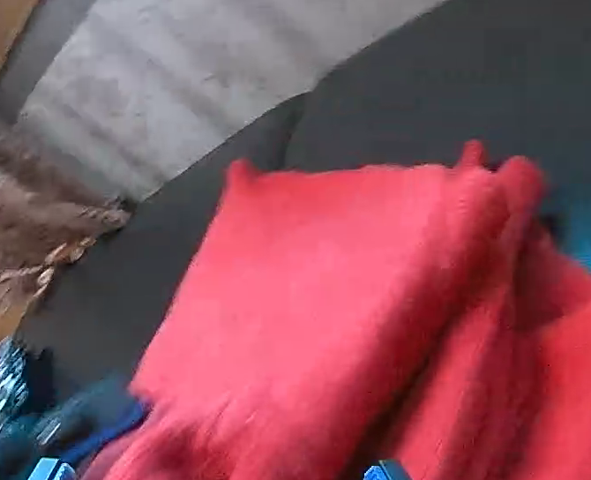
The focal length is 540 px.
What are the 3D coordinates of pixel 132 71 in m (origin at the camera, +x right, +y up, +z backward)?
(-0.211, 0.232, -0.687)

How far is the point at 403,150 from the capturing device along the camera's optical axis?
41.0 centimetres

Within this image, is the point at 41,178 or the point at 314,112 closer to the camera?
the point at 314,112

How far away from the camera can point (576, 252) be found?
24.1cm

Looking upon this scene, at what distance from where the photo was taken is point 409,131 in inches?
16.54

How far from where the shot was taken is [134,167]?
83.6 cm

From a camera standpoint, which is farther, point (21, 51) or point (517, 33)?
point (21, 51)

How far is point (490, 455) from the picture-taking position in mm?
169

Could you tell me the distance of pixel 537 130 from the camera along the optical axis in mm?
313

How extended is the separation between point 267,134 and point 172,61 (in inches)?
6.37

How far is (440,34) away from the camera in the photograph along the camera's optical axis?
0.486m

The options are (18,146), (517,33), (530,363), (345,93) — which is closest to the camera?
(530,363)

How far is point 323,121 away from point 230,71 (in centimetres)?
18.1

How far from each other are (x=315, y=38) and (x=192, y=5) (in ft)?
0.487

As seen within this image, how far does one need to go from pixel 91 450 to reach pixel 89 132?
0.703 metres

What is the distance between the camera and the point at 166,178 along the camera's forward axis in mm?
844

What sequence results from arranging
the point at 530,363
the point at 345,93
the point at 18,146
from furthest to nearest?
the point at 18,146
the point at 345,93
the point at 530,363

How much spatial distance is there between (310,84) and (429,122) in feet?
0.919

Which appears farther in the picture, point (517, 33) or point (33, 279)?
point (33, 279)

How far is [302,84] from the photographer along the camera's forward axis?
0.658 m

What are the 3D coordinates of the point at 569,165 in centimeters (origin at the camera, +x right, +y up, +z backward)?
(15.4, 4.5, -27.6)

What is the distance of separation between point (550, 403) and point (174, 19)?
59.5cm

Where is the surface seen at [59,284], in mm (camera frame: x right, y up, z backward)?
(-444, -78, -957)
